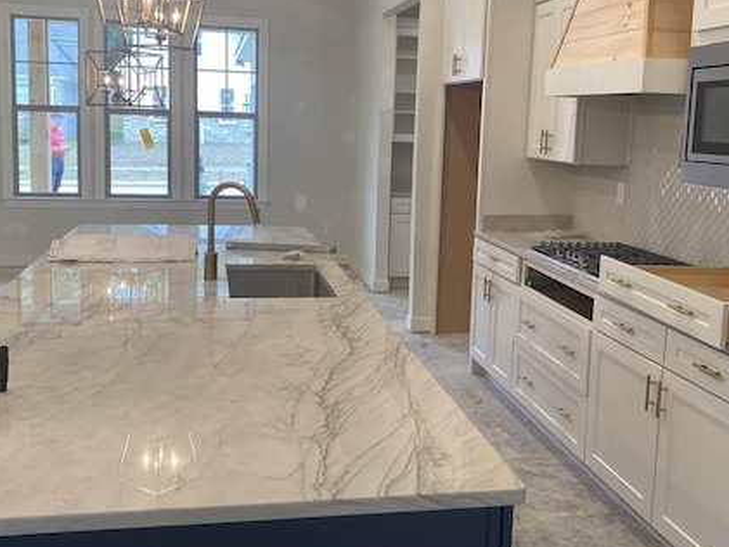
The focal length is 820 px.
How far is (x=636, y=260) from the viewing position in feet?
11.5

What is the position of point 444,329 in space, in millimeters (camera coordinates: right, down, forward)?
(571, 400, 5846)

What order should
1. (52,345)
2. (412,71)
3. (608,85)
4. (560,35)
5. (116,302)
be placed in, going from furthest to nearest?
(412,71) → (560,35) → (608,85) → (116,302) → (52,345)

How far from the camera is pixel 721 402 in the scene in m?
2.41

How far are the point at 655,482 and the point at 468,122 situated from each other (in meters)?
3.28

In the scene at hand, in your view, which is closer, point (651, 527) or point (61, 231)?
point (651, 527)

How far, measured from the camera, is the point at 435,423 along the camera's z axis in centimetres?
159

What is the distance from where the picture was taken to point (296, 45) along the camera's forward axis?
25.7 feet

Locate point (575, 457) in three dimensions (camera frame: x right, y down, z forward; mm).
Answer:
(915, 796, 3551)

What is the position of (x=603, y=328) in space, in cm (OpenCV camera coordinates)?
(93, 21, 317)

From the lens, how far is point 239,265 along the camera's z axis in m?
3.19

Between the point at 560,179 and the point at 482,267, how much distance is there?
2.35 feet

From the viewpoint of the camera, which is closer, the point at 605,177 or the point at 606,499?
the point at 606,499

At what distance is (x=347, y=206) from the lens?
822 centimetres

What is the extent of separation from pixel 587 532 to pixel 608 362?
0.63 m

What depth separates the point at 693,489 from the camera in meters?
2.59

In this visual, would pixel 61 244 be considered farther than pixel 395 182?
No

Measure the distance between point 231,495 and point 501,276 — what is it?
3195 mm

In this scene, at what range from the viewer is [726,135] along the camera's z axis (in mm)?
2724

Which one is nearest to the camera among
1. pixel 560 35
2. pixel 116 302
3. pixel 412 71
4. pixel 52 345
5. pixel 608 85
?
pixel 52 345

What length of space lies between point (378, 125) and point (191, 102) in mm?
1969

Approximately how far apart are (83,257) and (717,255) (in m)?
2.52

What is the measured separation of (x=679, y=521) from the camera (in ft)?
8.79
